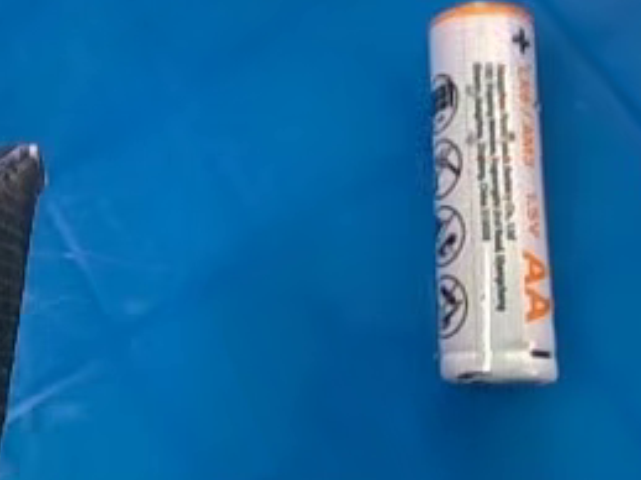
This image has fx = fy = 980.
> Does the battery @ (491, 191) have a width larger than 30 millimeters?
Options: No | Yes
No
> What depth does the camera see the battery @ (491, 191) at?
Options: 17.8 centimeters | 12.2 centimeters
12.2 centimeters
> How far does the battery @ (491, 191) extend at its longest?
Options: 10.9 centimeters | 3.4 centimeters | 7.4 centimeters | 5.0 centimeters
5.0 centimeters
